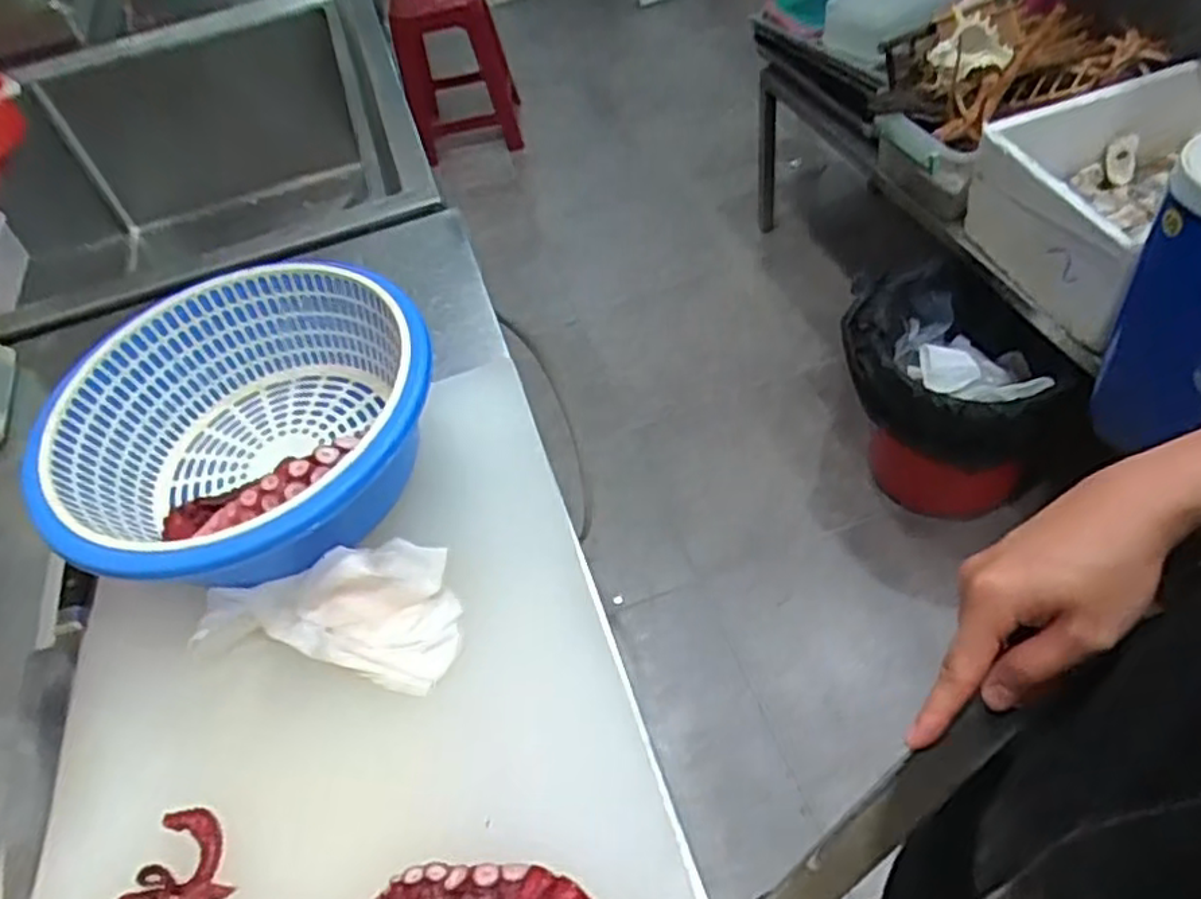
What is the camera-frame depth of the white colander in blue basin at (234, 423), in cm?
60.1
